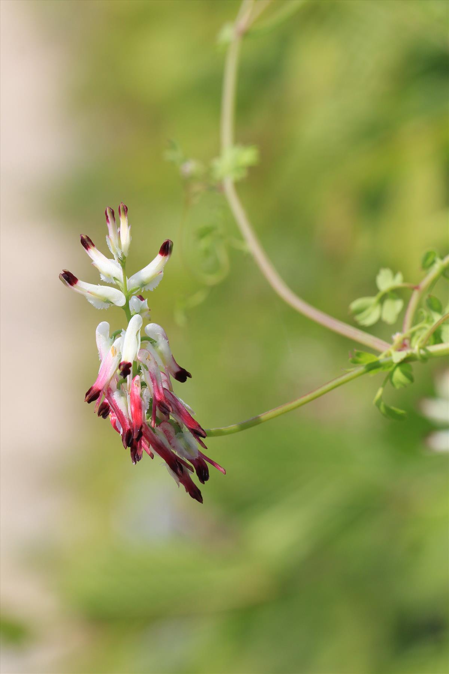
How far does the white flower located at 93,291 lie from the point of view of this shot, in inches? 6.7 inches
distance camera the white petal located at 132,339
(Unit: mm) 167 millimeters
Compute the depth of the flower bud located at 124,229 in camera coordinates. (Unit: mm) 168 millimeters
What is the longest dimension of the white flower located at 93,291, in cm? 1.1 centimeters
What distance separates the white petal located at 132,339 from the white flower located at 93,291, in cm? 1.0 centimeters
